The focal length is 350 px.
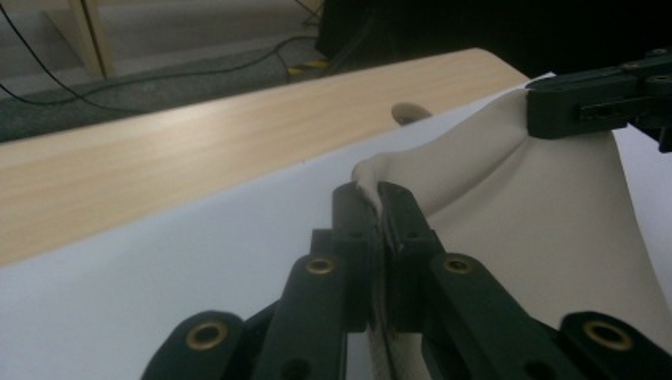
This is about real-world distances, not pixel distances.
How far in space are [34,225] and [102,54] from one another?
123.7cm

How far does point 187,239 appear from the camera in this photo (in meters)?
0.17

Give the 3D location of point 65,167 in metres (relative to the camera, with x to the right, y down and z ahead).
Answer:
(-0.166, -0.014, 0.210)

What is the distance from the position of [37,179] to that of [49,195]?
0.01 meters

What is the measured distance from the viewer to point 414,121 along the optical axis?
0.34 m

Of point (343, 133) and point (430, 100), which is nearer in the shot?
point (343, 133)

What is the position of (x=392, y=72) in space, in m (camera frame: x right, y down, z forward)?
(0.064, -0.135, 0.392)

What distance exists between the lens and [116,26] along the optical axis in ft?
4.60

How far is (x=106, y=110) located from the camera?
3.637 ft

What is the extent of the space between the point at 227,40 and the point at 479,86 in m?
1.43

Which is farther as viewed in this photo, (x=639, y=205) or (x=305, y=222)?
(x=639, y=205)

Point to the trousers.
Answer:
[515,206]

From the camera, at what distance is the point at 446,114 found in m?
0.32

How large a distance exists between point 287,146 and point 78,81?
1.26 metres

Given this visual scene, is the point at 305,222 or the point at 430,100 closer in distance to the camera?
the point at 305,222

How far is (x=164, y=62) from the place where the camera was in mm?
1337

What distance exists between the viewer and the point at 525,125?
0.574ft

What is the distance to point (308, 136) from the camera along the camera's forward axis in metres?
0.28
